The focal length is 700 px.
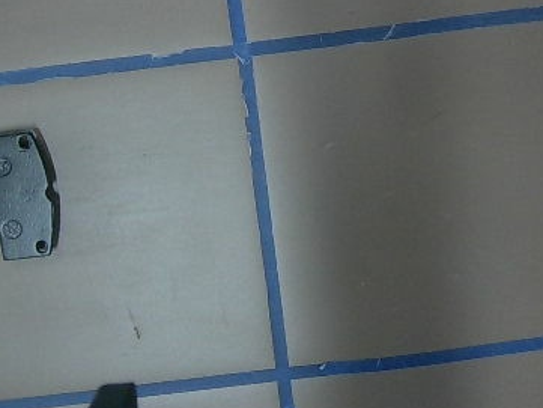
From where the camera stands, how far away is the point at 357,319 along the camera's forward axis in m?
0.517

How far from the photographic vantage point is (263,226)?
50.5cm

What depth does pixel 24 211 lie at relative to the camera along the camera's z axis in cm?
49.6

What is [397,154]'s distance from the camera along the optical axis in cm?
49.1

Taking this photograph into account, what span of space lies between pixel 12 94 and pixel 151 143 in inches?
4.02

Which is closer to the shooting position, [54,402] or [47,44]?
[47,44]

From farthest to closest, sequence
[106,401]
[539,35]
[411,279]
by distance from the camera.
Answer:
1. [411,279]
2. [539,35]
3. [106,401]

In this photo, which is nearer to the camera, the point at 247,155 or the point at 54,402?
the point at 247,155

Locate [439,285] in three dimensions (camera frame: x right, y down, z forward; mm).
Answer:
(122, 59, 510)

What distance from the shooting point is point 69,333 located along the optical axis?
0.524 metres

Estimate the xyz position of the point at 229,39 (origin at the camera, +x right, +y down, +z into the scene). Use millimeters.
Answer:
(-29, -114, 478)

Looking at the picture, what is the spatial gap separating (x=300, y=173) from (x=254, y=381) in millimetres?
159

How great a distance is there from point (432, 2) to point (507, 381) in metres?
0.283

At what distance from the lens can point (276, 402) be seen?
0.532 metres

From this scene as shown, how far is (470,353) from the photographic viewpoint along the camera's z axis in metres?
0.520

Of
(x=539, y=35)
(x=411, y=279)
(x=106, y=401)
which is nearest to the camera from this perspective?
(x=106, y=401)

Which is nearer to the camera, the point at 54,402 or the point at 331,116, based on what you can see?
the point at 331,116

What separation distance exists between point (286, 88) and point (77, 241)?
0.611ft

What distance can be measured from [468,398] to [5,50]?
41.7 centimetres

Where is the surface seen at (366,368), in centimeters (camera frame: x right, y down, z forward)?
(7.0, 12.0, 52.4)

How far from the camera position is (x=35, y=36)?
480 mm

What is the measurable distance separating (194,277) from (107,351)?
0.281 feet

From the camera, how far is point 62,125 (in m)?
0.493
